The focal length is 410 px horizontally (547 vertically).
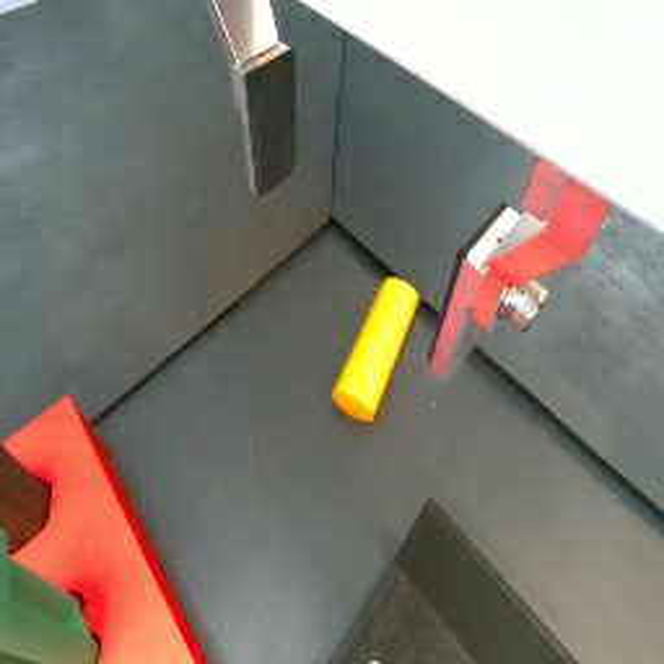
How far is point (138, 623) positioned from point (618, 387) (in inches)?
12.84

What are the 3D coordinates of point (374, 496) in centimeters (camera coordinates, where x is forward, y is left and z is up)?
(28.7, -3.6, -8.6)

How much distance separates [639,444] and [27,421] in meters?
0.43

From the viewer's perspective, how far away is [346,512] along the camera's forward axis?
0.28 metres

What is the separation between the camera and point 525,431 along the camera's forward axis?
0.31 m

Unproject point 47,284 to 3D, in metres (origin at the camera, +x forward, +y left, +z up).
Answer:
(0.285, 0.196, 0.027)

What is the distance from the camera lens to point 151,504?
0.28 meters

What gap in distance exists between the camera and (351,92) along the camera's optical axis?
1.318 ft

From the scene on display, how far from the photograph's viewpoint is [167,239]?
32.6cm

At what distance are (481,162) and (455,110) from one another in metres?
0.04

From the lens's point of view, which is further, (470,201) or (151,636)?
(470,201)

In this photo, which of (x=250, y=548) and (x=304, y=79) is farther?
(x=304, y=79)

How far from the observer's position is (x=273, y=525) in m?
0.28

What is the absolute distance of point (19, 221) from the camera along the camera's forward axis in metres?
0.28

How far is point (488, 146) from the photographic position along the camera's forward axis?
33.6 centimetres

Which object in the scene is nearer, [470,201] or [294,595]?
[294,595]

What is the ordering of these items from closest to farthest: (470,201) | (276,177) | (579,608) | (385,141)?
(276,177) < (579,608) < (470,201) < (385,141)

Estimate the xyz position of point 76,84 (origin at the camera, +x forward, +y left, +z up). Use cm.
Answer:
(29.0, 17.9, 13.6)

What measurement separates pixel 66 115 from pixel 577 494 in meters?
0.42

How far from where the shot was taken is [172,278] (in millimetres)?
330

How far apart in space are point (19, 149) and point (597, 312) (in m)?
0.42

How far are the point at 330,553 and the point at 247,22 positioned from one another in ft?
0.76

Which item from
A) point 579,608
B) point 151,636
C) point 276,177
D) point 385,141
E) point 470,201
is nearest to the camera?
point 276,177
